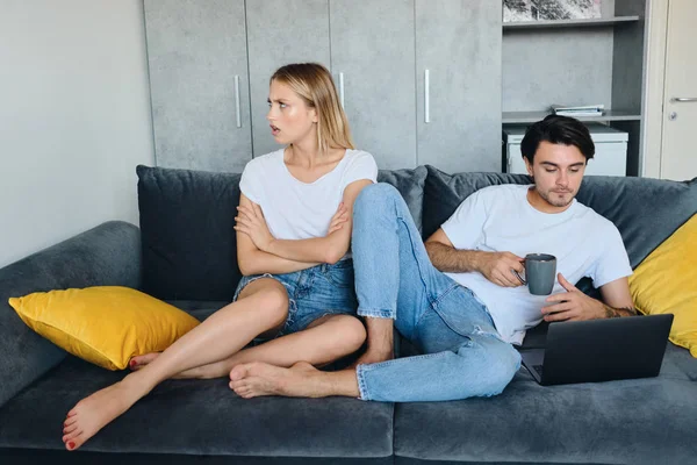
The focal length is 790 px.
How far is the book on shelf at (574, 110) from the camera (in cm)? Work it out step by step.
Opposite edges: (551, 111), (604, 110)
Actual size ≈ 28.2 cm
Size in the image = sqrt((604 - 551)^2 + (111 - 110)^2) = 53 px
Depth = focal length * actual size / size in the image = 790 * 28.2 / 53 = 420.3 cm
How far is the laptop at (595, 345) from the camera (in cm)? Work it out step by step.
Opposite edges: (521, 357), (667, 344)
Actual size ≈ 34.2 cm
Size in the image = sqrt((667 - 521)^2 + (357 - 344)^2) = 147 px
Depth = focal length * actual size / size in the image = 790 * 34.2 / 147 = 183.8 cm
